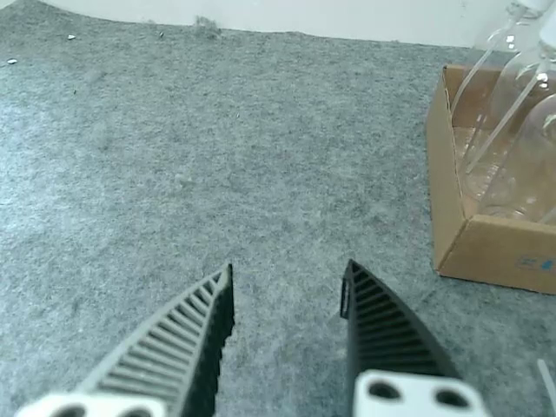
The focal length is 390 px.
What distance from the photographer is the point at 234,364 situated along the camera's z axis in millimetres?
218

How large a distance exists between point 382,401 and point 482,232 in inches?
6.35

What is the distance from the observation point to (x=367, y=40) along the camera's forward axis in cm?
46.0

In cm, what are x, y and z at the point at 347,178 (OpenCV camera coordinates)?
(5.6, -2.5, 31.0)

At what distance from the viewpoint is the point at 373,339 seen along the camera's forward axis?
0.095m

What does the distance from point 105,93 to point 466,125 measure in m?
0.349

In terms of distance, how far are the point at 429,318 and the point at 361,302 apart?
0.144 m

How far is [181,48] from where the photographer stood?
1.523 ft

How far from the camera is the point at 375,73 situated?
41.2 cm

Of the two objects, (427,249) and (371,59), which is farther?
(371,59)

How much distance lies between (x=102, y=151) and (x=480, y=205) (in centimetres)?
31.0

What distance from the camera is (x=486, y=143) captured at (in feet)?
0.937

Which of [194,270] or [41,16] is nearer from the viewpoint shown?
[194,270]

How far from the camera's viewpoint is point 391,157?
1.064 ft

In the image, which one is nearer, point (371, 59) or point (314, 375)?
point (314, 375)

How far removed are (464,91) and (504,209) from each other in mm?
102

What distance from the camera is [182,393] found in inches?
3.08

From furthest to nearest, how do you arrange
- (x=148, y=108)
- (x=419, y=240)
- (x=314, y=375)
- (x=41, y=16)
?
1. (x=41, y=16)
2. (x=148, y=108)
3. (x=419, y=240)
4. (x=314, y=375)

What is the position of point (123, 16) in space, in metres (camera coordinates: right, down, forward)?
(-0.210, -0.265, 0.538)

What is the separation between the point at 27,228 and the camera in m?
0.293

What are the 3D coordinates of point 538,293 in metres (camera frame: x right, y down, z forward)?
(0.157, 0.050, 0.236)

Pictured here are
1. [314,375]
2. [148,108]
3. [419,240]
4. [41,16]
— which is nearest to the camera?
[314,375]

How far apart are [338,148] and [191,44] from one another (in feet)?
0.824
